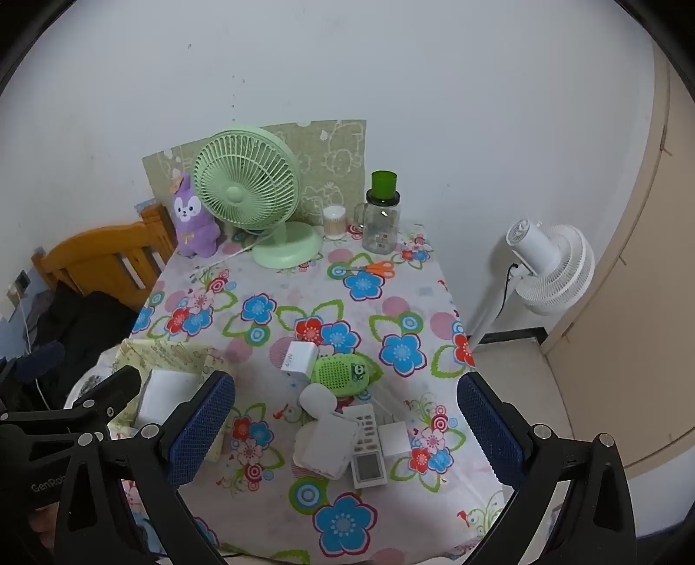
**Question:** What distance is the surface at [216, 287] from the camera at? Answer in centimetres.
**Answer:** 55.8 centimetres

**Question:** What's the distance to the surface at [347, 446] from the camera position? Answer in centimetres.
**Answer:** 30.0 centimetres

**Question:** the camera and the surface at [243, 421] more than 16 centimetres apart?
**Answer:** yep

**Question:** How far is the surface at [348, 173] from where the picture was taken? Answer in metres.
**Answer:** 0.611 metres

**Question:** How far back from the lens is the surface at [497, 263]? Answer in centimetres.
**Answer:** 84.2 centimetres

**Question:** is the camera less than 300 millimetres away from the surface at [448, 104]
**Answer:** nope

